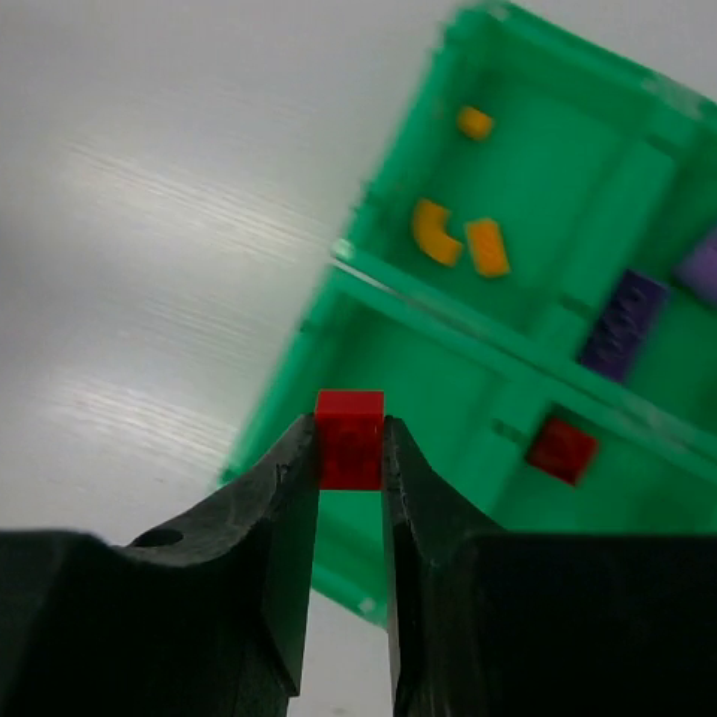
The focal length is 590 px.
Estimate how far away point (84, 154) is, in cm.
38.8
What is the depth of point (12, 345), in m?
0.397
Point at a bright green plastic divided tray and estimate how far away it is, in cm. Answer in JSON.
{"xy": [593, 135], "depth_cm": 35.9}
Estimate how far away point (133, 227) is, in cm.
38.7
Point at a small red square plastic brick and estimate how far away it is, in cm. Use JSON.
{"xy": [560, 451], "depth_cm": 35.0}
